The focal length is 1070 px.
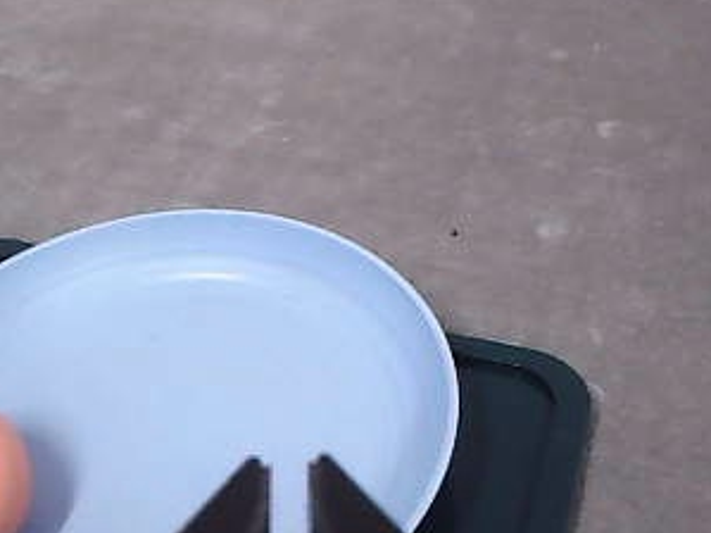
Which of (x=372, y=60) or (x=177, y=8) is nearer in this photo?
(x=372, y=60)

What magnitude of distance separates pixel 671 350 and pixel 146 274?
20.2 cm

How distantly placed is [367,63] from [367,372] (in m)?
0.244

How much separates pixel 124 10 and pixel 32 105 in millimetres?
110

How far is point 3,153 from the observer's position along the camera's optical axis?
516 mm

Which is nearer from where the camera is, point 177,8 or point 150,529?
point 150,529

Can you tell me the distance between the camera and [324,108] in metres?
0.544

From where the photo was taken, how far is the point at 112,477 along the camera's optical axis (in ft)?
1.170

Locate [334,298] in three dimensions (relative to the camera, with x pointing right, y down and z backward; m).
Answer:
(-0.008, 0.012, -0.405)

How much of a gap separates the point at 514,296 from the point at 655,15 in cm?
25.3

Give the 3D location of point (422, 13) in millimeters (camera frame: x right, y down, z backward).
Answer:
(38, -146, -618)

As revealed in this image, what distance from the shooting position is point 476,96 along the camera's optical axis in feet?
1.801

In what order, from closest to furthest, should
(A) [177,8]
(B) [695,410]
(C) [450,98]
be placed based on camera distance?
(B) [695,410]
(C) [450,98]
(A) [177,8]

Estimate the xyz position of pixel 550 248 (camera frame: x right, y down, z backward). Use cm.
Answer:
(8.2, -0.8, -45.7)

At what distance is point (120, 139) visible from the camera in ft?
1.719

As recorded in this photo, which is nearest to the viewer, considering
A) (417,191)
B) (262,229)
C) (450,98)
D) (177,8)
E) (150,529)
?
(150,529)

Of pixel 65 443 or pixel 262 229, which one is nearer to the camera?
pixel 65 443

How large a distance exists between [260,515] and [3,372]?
1.000ft

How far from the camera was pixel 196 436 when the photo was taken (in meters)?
0.369

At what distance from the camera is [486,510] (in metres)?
0.353

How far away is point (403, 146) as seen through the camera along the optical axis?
0.516 metres

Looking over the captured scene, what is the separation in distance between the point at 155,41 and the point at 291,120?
0.115 metres

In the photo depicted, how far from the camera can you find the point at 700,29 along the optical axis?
594 mm
